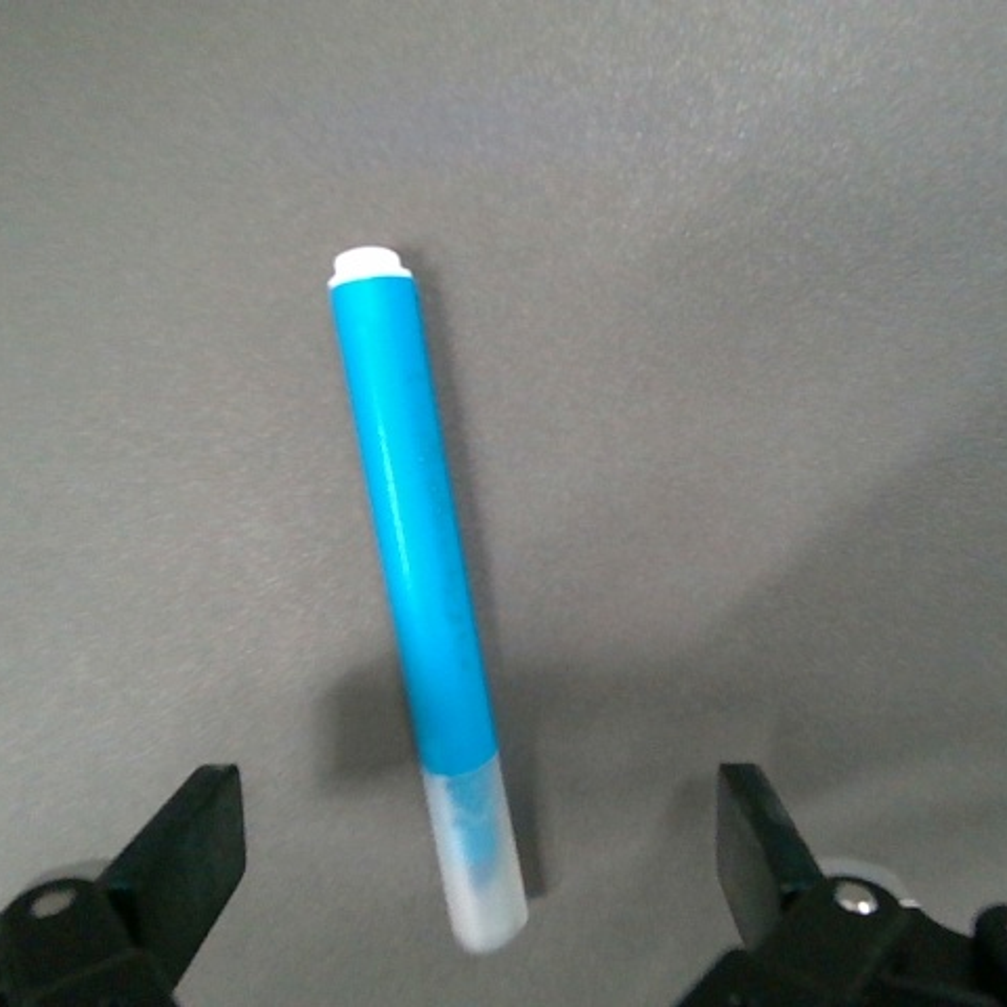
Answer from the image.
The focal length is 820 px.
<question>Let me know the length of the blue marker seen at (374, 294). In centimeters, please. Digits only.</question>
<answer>13.7</answer>
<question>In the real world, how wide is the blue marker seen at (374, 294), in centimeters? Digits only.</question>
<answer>1.5</answer>
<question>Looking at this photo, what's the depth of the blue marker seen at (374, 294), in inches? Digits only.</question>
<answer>5.7</answer>
